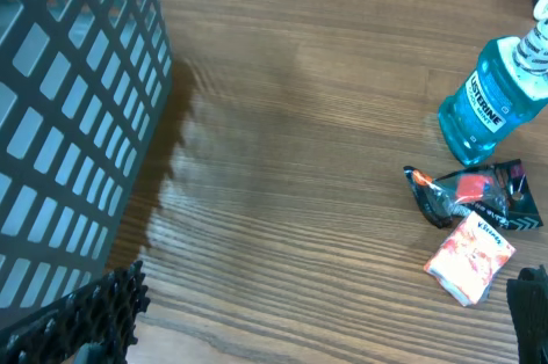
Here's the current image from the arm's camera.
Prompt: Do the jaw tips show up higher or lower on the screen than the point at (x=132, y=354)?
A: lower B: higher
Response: B

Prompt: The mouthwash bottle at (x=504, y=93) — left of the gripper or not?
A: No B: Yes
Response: A

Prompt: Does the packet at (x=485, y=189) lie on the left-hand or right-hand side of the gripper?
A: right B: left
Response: A

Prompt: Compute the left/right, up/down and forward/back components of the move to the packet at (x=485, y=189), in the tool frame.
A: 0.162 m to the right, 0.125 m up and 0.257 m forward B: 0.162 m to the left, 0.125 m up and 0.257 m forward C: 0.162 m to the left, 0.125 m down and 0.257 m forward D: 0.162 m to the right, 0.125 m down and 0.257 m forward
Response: D

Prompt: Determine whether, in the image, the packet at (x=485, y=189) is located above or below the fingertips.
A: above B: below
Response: A

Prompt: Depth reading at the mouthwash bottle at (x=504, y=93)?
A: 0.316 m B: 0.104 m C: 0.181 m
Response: A

